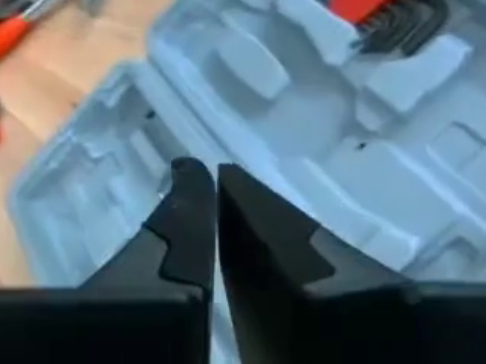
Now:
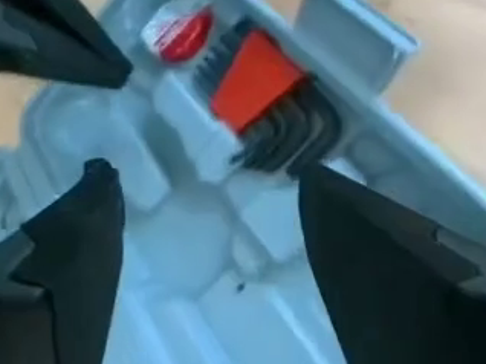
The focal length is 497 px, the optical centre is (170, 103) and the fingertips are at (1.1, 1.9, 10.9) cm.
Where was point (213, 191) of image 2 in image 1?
[332, 74]
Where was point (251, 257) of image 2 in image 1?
[375, 118]
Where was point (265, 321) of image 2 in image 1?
[385, 169]
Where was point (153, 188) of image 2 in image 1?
[275, 80]
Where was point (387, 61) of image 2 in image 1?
out of view
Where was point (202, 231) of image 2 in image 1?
[322, 109]
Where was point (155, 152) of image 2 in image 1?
[274, 53]
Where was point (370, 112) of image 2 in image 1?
out of view
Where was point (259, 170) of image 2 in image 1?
[376, 52]
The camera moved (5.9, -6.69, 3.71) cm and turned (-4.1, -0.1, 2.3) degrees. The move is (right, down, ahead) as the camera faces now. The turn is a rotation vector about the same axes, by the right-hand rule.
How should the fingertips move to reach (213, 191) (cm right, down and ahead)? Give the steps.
Match in image 1: (332, 74)
Lens distortion: small
With the camera's turn undone = (332, 74) rotated by (4.1, 0.1, -2.3) degrees = (332, 32)
Parallax in y = 32 - 191 = -159 px
Pixels from centre = 32 - 103 = -71 px
Depth = (focal length * move down - pixels from centre * move ahead) / parallax = (497 * (-6.69) - (-71) * 3.71) / (-159) = (-3324.93 - (-263.41)) / (-159) = -3061.52 / (-159) = 19.3 cm
Right of the camera = (x - centre x) * depth / focal length = (213 - 170) * 19.3 / 497 = 1.7 cm
Down from the camera = (y - centre y) * depth / focal length = (191 - 103) * 19.3 / 497 = 3.4 cm
Offset = (right, down, depth) - fingertips = (1.7, 3.4, 19.3) - (1.1, 1.9, 10.9) = (0.6, 1.5, 8.4) cm
Between the fingers? no
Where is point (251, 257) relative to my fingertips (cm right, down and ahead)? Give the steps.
Match in image 1: (375, 118)
Lens distortion: small
With the camera's turn undone = (375, 118) rotated by (4.1, 0.1, -2.3) degrees = (376, 74)
Parallax in y = 74 - 257 = -183 px
Pixels from centre = 74 - 103 = -29 px
Depth = (focal length * move down - pixels from centre * move ahead) / parallax = (497 * (-6.69) - (-29) * 3.71) / (-183) = (-3324.93 - (-107.59)) / (-183) = -3217.34 / (-183) = 17.6 cm
Right of the camera = (x - centre x) * depth / focal length = (251 - 170) * 17.6 / 497 = 2.9 cm
Down from the camera = (y - centre y) * depth / focal length = (257 - 103) * 17.6 / 497 = 5.5 cm
Offset = (right, down, depth) - fingertips = (2.9, 5.5, 17.6) - (1.1, 1.9, 10.9) = (1.8, 3.6, 6.7) cm
Between the fingers? no
